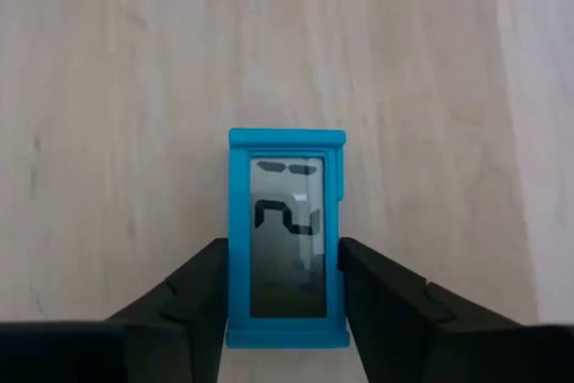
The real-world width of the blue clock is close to 0.03 meters.
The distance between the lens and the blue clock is 0.10 meters.
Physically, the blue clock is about 0.06 meters in length.
